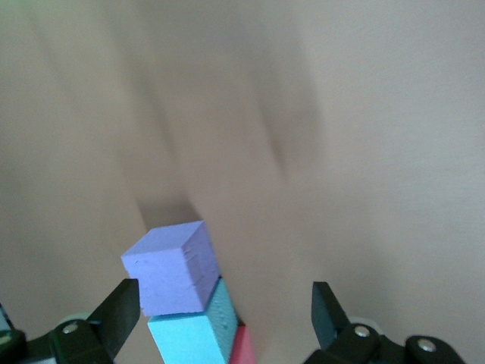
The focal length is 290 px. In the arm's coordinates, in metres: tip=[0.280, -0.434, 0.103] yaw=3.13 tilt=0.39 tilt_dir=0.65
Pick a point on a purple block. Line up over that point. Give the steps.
Purple block: pixel (172, 262)
Going straight down, the gripper lands at: (270, 217)
Error right in the picture: about -0.066 m
Error up in the picture: about -0.020 m
Picture right, in the arm's axes = (cos(yaw), sin(yaw)) = (cos(3.13), sin(3.13)) = (-1.000, 0.012)
Picture up, in the arm's axes = (-sin(yaw), cos(yaw)) = (-0.012, -1.000)
Move = error right * picture right + error up * picture up = -0.066 * (-1.000, 0.012) + (-0.020) * (-0.012, -1.000) = (0.066, 0.019) m
Goal = tip + move = (0.280, -0.434) + (0.066, 0.019) = (0.346, -0.415) m
Distance to move = sqrt(0.066^2 + 0.019^2) = 0.069 m
Lined up before the move (within 0.02 m)? 0.069 >= 0.02, so no
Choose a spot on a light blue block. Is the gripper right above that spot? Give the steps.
Light blue block: pixel (187, 337)
Going straight down, the gripper lands at: (270, 217)
Error right in the picture: about -0.058 m
Error up in the picture: about -0.094 m
Picture right, in the arm's axes = (cos(yaw), sin(yaw)) = (cos(3.13), sin(3.13)) = (-1.000, 0.012)
Picture up, in the arm's axes = (-sin(yaw), cos(yaw)) = (-0.012, -1.000)
Move = error right * picture right + error up * picture up = -0.058 * (-1.000, 0.012) + (-0.094) * (-0.012, -1.000) = (0.059, 0.093) m
Goal = tip + move = (0.280, -0.434) + (0.059, 0.093) = (0.339, -0.341) m
Distance to move = sqrt(0.059^2 + 0.093^2) = 0.110 m
Lined up (within 0.02 m)? 0.110 >= 0.02, so no
